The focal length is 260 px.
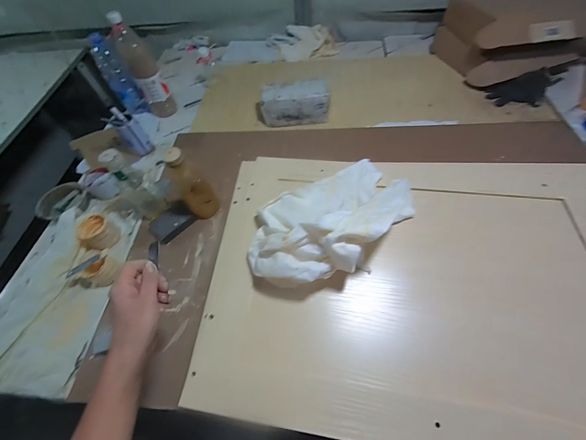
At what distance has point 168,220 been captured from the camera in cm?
67.0

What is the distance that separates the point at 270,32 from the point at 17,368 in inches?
54.24

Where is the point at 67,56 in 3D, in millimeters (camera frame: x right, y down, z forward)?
(-1016, -735, 1161)

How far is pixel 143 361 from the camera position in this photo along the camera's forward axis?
316 mm

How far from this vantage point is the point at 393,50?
3.624ft

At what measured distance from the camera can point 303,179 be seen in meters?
0.46

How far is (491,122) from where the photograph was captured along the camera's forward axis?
812mm

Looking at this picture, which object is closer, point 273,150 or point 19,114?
point 273,150

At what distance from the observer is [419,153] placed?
749 millimetres

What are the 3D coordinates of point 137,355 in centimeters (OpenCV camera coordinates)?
(-18.5, 16.1, 30.6)

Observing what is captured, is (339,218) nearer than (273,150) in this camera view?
Yes

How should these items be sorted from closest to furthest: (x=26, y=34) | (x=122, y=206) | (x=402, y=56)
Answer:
1. (x=122, y=206)
2. (x=402, y=56)
3. (x=26, y=34)

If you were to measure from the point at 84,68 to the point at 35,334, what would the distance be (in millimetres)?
1337

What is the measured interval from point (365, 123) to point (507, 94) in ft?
1.67

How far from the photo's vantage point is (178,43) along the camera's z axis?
4.063 feet

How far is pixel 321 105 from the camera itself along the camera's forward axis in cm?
79.8

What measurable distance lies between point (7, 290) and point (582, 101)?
1810mm

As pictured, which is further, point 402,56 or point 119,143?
point 402,56

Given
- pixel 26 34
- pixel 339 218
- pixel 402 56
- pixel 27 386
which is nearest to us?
pixel 339 218

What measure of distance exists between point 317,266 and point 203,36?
1.34 meters

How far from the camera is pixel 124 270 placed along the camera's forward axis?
0.35 meters

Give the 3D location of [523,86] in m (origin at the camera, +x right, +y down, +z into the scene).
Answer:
(0.785, -0.455, 0.878)

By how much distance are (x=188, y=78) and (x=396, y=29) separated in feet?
3.08
